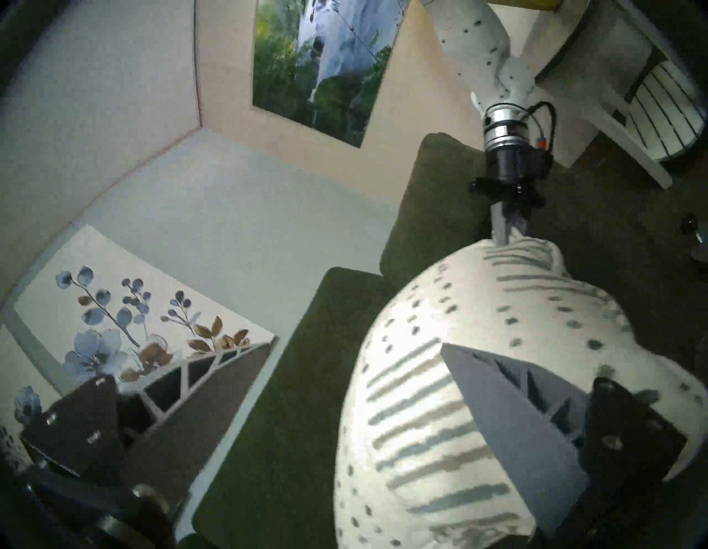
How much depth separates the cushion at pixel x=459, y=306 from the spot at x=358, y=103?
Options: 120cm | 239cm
120cm
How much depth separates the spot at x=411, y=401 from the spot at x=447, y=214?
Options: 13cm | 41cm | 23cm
41cm
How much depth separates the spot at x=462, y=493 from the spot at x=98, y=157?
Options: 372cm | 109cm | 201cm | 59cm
109cm
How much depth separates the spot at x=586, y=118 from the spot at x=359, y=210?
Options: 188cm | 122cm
122cm
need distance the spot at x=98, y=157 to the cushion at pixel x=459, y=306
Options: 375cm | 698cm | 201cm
201cm
